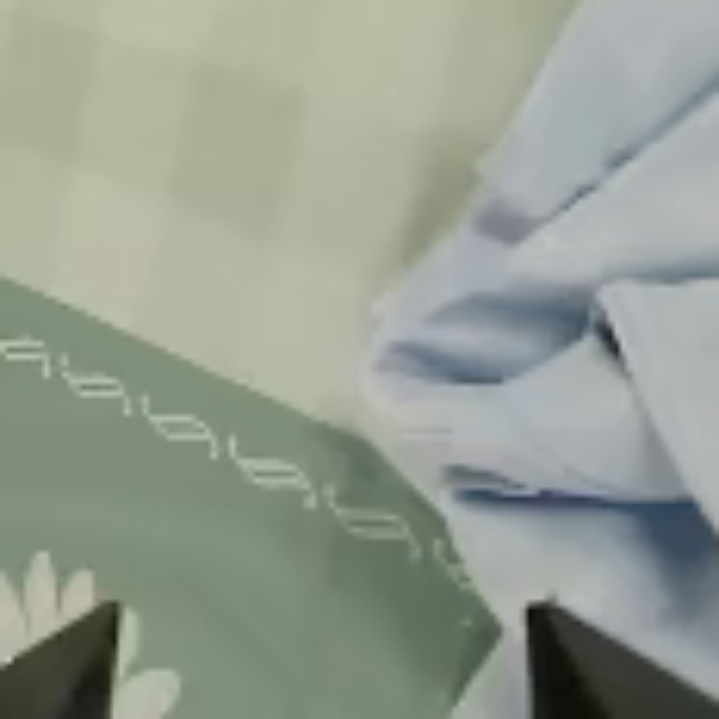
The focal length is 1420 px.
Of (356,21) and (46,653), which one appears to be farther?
(356,21)

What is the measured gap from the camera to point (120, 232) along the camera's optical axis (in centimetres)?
45.8

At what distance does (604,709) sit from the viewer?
0.161 m

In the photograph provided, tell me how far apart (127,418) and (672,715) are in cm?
32.1

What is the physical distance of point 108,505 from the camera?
0.462 metres

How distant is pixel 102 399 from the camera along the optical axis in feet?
1.523

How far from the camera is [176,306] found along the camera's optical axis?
44.2 cm

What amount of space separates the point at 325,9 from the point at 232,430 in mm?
127

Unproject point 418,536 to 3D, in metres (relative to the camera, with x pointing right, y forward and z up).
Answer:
(0.016, 0.388, -0.048)

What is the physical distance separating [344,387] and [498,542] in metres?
0.078

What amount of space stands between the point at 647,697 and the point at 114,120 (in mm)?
339

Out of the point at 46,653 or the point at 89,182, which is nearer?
the point at 46,653

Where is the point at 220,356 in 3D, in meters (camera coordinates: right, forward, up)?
(-0.043, 0.431, 0.001)

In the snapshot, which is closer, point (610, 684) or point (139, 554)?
point (610, 684)

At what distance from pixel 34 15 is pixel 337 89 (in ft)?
0.447

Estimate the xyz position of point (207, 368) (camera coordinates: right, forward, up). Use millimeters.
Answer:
(-47, 435, -3)

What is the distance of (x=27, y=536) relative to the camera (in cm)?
48.6

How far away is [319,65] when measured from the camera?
1.336 feet

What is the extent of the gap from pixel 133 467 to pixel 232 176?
10.0 centimetres

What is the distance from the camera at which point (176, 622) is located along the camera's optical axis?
443 millimetres

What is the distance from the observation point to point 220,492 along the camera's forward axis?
43.2 centimetres
